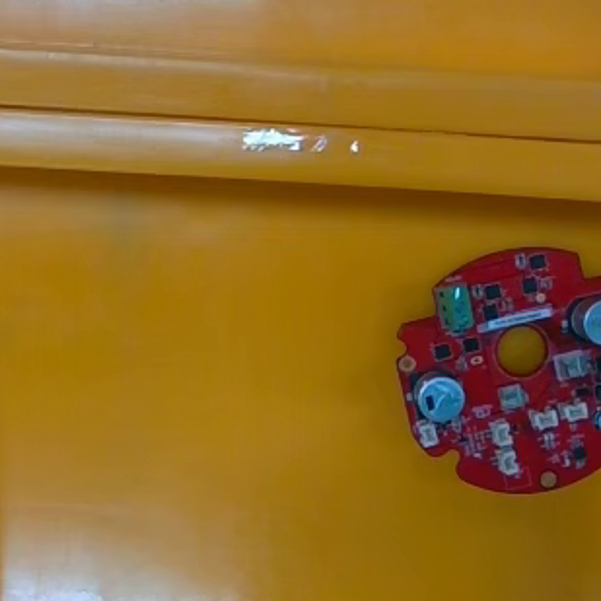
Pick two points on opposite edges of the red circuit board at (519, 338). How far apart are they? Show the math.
True span ≈ 9.1 cm
Edges: (501, 253), (551, 489)
Apparent span = √((551 − 501)² + (489 − 253)²) = 241 px
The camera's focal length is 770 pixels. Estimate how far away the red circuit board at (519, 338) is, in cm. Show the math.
Distance = focal length × true span ÷ apparent span = 770 × 9.1 ÷ 241 = 29.1 cm
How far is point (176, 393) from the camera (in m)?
0.29
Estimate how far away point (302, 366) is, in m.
0.29
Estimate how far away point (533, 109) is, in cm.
20.2
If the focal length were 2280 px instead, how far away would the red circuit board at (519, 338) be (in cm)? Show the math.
Distance = focal length × true span ÷ apparent span = 2280 × 9.1 ÷ 241 = 86.1 cm
